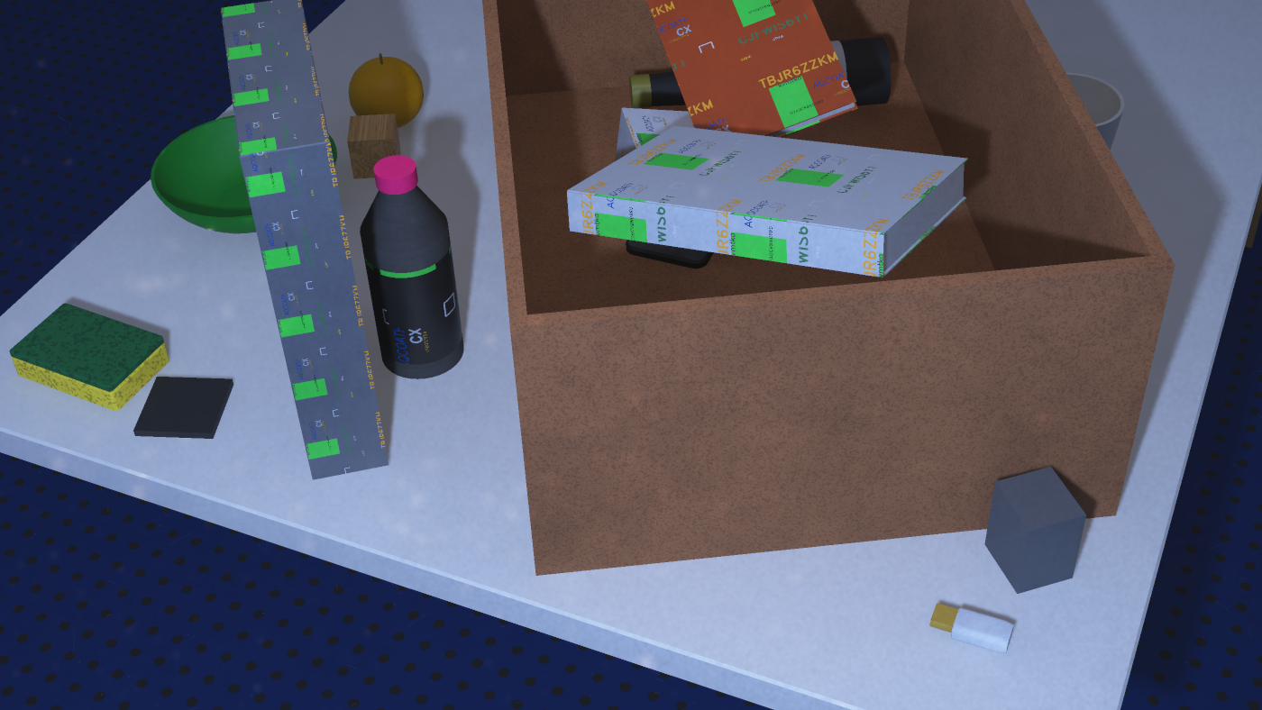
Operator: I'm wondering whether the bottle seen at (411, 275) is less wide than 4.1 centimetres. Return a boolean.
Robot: false
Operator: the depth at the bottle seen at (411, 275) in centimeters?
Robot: 120.9 centimetres
